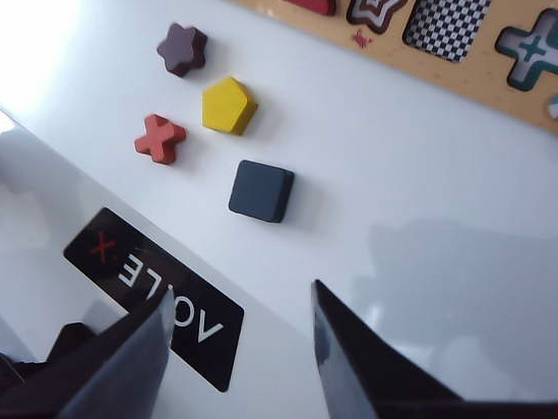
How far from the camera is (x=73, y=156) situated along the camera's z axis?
1.161 feet

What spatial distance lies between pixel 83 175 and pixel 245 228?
0.616 ft

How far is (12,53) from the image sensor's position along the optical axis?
15.37 inches

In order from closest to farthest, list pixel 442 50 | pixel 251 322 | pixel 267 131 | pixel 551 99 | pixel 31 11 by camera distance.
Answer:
1. pixel 551 99
2. pixel 442 50
3. pixel 267 131
4. pixel 251 322
5. pixel 31 11

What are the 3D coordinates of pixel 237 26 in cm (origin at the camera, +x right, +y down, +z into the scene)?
(-2.7, -11.7, 29.9)

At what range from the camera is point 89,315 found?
1.272 feet

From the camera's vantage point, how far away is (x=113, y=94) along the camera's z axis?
340 mm

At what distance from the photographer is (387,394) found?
2.74 inches

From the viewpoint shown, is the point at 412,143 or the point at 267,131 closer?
the point at 412,143

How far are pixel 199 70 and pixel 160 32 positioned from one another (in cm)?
4.7

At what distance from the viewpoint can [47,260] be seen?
16.27 inches

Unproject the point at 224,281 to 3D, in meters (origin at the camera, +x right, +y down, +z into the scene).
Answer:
(-0.039, 0.051, 0.328)

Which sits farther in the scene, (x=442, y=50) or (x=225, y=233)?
(x=225, y=233)

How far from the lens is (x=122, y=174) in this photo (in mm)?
332

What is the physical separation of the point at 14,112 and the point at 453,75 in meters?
0.344

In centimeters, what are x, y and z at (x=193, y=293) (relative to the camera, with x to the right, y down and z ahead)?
(-6.5, 6.4, 34.8)

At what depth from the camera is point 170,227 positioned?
0.311 m

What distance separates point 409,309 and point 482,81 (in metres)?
0.119

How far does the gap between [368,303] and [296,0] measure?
17.3cm

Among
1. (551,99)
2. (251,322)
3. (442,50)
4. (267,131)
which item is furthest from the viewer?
(251,322)

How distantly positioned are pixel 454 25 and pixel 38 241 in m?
0.379

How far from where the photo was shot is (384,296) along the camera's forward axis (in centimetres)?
24.9

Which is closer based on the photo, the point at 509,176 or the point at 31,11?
the point at 509,176
